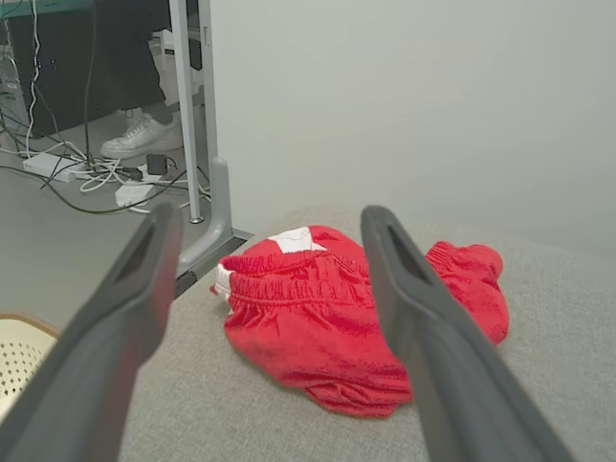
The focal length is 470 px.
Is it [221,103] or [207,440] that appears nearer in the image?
[207,440]

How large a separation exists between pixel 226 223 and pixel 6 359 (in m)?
0.505

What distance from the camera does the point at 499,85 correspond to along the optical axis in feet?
2.225

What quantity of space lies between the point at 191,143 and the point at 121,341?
1151 millimetres

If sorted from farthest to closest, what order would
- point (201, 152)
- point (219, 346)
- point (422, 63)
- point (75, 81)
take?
point (75, 81) > point (201, 152) > point (422, 63) > point (219, 346)

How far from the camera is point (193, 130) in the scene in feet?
3.784

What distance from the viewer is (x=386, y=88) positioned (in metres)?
0.759

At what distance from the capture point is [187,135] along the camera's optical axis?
1163 millimetres

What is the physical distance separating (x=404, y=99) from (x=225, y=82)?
367 mm

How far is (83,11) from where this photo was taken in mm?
1663

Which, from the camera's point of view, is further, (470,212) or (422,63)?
(470,212)

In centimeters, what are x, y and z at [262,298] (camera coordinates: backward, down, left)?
(-32.7, 4.7, 3.1)

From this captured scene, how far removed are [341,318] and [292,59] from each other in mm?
635

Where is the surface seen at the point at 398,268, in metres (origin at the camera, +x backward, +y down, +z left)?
(-0.086, 0.007, -0.016)

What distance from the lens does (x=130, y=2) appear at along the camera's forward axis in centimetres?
147.9

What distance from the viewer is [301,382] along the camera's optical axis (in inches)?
11.43

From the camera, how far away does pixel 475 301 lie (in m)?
0.323

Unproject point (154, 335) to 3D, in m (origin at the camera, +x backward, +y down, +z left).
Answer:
(-0.083, 0.018, 0.027)

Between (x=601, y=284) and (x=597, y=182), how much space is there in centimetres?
34.0

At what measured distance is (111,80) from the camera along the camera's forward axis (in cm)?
164.3

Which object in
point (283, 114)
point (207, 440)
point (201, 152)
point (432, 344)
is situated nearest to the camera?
point (432, 344)

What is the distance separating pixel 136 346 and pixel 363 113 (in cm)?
76.4

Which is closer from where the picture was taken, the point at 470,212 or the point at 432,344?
the point at 432,344
